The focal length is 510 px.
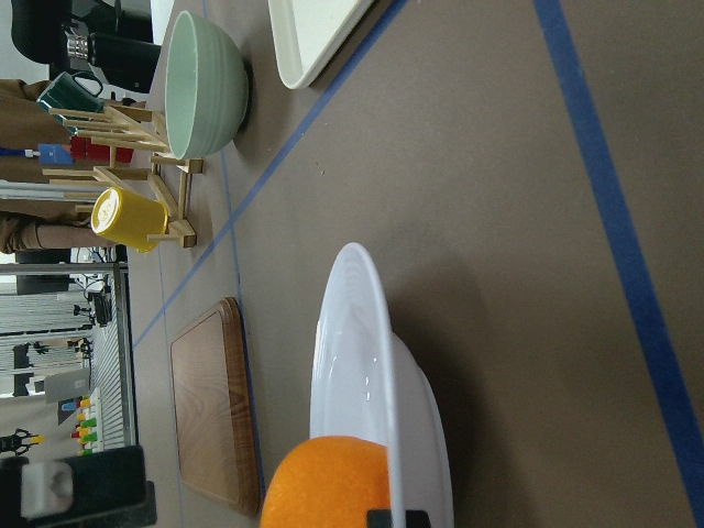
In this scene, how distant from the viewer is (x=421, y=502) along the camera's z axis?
0.152 m

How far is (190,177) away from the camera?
0.679m

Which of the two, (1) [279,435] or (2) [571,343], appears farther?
(1) [279,435]

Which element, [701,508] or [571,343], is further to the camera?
[571,343]

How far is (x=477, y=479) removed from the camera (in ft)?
0.741

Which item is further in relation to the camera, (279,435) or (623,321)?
(279,435)

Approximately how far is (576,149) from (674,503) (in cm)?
12.0

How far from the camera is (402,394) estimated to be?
0.171m

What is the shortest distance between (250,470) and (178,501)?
1.241 feet

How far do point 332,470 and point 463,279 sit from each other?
101 millimetres

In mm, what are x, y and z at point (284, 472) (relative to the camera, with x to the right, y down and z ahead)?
(-28, 86, 208)

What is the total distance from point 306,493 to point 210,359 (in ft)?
1.310

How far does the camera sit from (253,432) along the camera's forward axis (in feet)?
1.594

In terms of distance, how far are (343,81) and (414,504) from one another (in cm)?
26.0

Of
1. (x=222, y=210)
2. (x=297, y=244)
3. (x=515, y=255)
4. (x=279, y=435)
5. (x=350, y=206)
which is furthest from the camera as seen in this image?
(x=222, y=210)

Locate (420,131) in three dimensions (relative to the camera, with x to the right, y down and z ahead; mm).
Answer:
(35, -67, 261)

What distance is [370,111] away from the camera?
11.86 inches

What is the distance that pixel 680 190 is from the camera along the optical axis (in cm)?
15.4

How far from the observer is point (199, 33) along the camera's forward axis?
0.430m

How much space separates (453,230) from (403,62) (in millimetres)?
100

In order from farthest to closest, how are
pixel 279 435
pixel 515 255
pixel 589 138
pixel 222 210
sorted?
1. pixel 222 210
2. pixel 279 435
3. pixel 515 255
4. pixel 589 138

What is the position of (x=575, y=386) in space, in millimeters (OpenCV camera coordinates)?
(81, 45, 185)

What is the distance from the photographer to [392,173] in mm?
284
